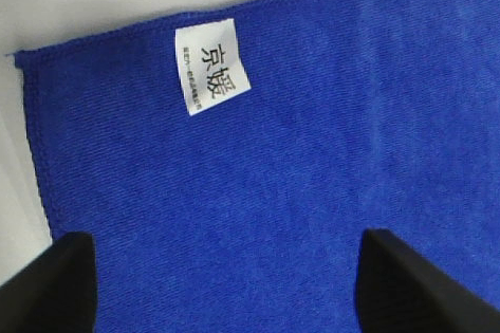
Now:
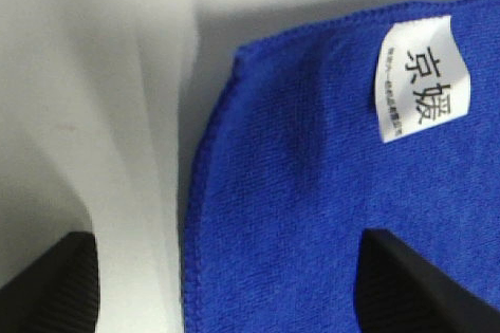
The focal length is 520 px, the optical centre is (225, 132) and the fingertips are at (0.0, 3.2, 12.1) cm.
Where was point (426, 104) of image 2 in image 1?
[214, 83]
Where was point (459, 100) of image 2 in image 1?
[238, 78]
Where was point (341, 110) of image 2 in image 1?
[159, 96]
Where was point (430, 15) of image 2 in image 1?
[206, 20]
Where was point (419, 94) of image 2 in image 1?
[209, 77]
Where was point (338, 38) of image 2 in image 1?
[127, 43]
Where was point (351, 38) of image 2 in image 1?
[141, 43]
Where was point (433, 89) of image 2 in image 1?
[218, 72]
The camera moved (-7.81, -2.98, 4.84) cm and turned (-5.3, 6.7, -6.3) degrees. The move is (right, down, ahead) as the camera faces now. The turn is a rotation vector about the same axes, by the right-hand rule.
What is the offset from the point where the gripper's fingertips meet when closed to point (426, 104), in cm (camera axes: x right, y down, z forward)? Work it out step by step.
Match in image 1: (214, 83)
Lens distortion: small
With the camera's turn undone = (214, 83) rotated by (5.3, -6.7, 6.3) degrees = (161, 29)
Shift in x = 161 - 426 = -265 px
Pixels from centre = 161 - 225 = -64 px
Depth = (focal length × move right - pixels from centre × move ahead) / shift = (520 × (-7.81) - (-64) × 4.84) / (-265) = (-4061.2 - (-309.76)) / (-265) = -3751.44 / (-265) = 14.2 cm
Right of the camera = (x - centre x) × depth / focal length = (426 - 225) × 14.2 / 520 = 5.5 cm
Down from the camera = (y - centre y) × depth / focal length = (104 - 132) × 14.2 / 520 = -0.8 cm
From the fingertips = (right, down, depth) - fingertips = (5.5, -0.8, 14.2) - (0.0, 3.2, 12.1) = (5.5, -4.0, 2.1) cm
Is that point where the fingertips would close? no
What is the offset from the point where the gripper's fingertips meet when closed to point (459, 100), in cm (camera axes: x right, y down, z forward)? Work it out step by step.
Match in image 1: (238, 78)
Lens distortion: small
With the camera's turn undone = (238, 78) rotated by (5.3, -6.7, 6.3) degrees = (186, 27)
Shift in x = 186 - 459 = -273 px
Pixels from centre = 186 - 225 = -39 px
Depth = (focal length × move right - pixels from centre × move ahead) / shift = (520 × (-7.81) - (-39) × 4.84) / (-273) = (-4061.2 - (-188.76)) / (-273) = -3872.44 / (-273) = 14.2 cm
Right of the camera = (x - centre x) × depth / focal length = (459 - 225) × 14.2 / 520 = 6.4 cm
Down from the camera = (y - centre y) × depth / focal length = (100 - 132) × 14.2 / 520 = -0.9 cm
From the fingertips = (right, down, depth) - fingertips = (6.4, -0.9, 14.2) - (0.0, 3.2, 12.1) = (6.4, -4.1, 2.1) cm
Is that point where the fingertips would close? no
